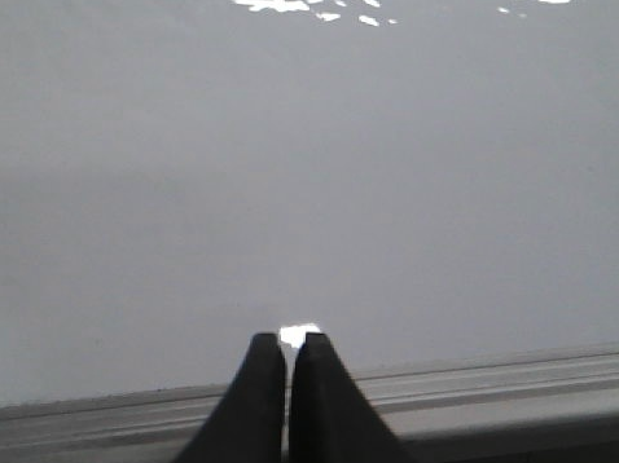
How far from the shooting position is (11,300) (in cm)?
15.8

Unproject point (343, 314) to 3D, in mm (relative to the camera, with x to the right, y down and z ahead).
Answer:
(9, 22, 170)

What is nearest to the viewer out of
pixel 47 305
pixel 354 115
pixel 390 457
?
pixel 390 457

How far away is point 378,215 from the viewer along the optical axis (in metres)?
0.176

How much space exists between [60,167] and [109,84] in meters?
0.026

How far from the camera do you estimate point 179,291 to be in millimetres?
165

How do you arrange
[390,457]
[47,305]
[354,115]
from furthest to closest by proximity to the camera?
[354,115]
[47,305]
[390,457]

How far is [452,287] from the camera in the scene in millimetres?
174

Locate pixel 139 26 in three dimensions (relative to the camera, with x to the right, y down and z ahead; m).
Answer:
(-0.047, -0.057, 0.173)

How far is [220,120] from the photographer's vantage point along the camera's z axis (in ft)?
0.565

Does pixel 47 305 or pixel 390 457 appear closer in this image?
pixel 390 457

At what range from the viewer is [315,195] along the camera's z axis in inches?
6.85

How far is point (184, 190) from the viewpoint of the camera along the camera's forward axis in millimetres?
168

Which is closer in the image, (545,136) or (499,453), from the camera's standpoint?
(499,453)

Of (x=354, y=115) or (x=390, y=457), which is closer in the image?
(x=390, y=457)

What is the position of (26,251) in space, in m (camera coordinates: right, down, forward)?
(-0.071, 0.005, 0.160)

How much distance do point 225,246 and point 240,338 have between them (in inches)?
0.95

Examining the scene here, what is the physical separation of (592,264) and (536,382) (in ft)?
0.119

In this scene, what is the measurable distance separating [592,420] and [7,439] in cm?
14.4

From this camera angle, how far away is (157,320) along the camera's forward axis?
0.163 metres

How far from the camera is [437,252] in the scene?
0.176m

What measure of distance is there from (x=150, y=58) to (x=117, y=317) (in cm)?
7.0

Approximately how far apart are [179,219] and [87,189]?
0.025 m
